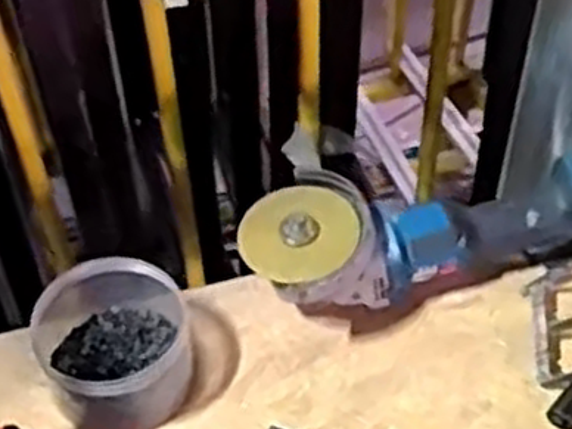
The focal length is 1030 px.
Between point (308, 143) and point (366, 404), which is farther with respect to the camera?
point (308, 143)

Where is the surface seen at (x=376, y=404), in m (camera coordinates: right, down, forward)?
(0.069, 0.145, 0.786)

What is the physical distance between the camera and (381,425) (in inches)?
30.18

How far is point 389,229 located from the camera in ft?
2.623

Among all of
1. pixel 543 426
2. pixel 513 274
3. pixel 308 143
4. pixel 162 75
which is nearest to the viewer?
pixel 543 426

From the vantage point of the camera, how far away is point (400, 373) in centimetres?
79.9

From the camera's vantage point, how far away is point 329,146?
107.9cm

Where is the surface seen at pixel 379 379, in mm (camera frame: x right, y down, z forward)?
(72, 128, 799)

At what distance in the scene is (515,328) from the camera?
82.0 centimetres

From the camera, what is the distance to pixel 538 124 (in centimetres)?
90.4

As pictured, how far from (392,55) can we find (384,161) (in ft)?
0.707

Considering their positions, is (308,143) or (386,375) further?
(308,143)

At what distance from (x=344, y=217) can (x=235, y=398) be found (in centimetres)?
16.3

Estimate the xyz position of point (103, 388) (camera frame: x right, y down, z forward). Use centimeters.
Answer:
(-13.1, 12.5, 73.5)

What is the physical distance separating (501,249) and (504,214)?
29 mm

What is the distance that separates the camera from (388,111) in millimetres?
2108

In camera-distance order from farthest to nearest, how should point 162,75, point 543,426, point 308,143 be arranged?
point 308,143 > point 162,75 > point 543,426

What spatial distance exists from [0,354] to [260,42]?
0.500 meters

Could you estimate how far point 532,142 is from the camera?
92.0 cm

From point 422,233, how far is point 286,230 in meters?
0.106

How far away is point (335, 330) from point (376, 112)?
1.305 metres

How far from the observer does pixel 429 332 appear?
2.690ft

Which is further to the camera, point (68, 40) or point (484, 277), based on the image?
point (68, 40)
